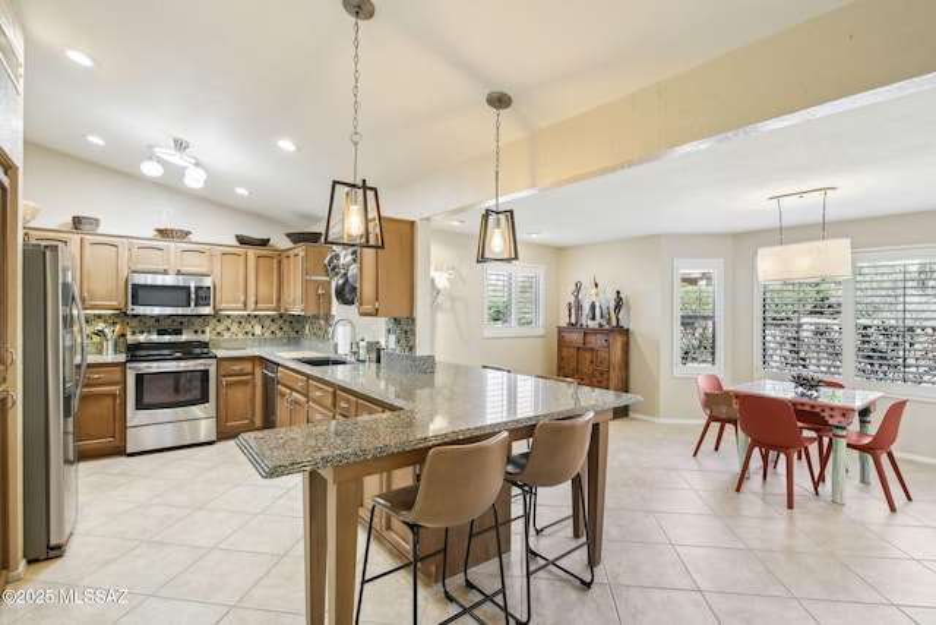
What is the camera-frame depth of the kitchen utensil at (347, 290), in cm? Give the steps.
Edges: (345, 274), (345, 305)
True size across the line of sight ≈ 30.5 cm
Size in pixels = 305 - 274 = 31 px
Focal length ≈ 450 px
Depth = focal length * true size / size in pixels = 450 * 30.5 / 31 = 442.7 cm
